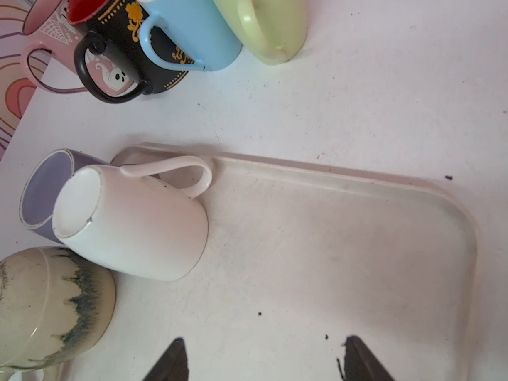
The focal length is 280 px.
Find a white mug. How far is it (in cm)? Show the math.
Pixel: (136, 229)
Endpoints: (126, 273), (133, 164)
Size in pixels = √((133 - 126)² + (273 - 164)²) = 109 px
Real size ≈ 8.1 cm
Depth = focal length · real size / size in pixels = 280 · 8.1 / 109 = 20.8 cm
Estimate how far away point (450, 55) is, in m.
0.225
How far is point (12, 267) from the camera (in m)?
0.235
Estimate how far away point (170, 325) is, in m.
0.251
